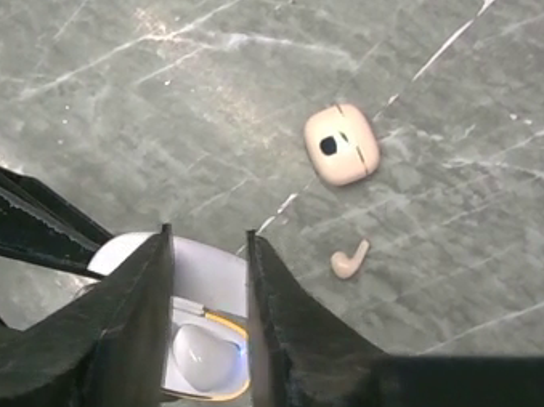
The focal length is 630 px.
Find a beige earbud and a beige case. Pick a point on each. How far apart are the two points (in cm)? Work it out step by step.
Beige earbud: pixel (342, 266), depth ~ 42.5 cm
Beige case: pixel (339, 135), depth ~ 42.6 cm
Offset across the image ~ 8.8 cm
Depth offset = 42.6 - 42.5 = 0.1 cm
Total distance = sqrt(offset across the image**2 + depth offset**2) = sqrt(8.8**2 + 0.1**2) = 8.8 cm
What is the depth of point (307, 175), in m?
0.449
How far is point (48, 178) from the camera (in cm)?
46.3
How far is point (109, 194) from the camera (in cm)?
45.7
